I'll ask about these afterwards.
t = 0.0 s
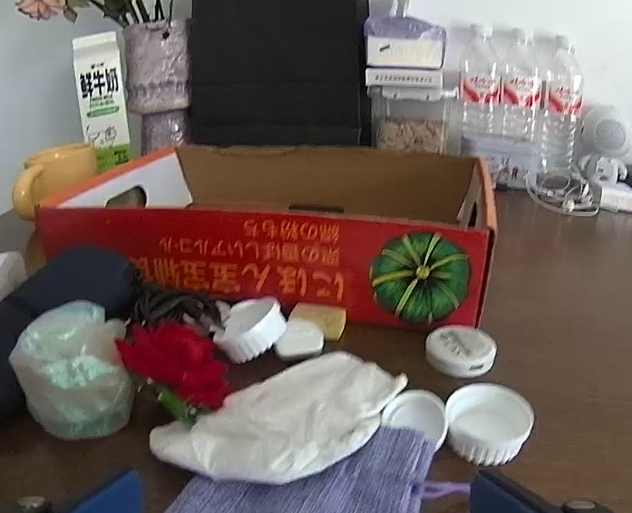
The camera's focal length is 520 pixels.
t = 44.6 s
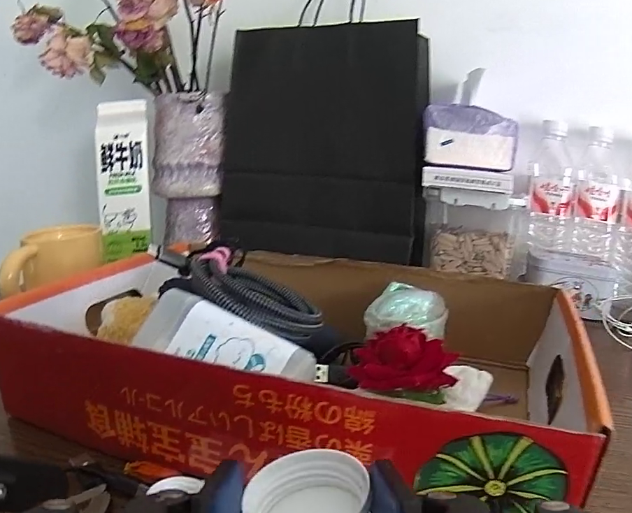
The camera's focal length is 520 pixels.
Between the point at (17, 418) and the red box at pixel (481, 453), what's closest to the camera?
The red box at pixel (481, 453).
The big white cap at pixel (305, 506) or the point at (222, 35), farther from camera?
The point at (222, 35).
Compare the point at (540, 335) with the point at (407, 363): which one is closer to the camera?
The point at (407, 363).
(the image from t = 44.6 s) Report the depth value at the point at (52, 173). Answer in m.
Around 0.937 m.
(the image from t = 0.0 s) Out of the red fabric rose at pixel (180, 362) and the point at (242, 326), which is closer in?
The red fabric rose at pixel (180, 362).
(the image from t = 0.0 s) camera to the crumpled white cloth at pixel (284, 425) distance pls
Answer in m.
Around 0.213 m.
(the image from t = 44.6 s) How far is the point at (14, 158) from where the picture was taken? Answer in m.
Around 0.971 m.
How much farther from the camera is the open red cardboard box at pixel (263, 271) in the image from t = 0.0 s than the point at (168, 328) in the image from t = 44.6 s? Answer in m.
0.081 m.
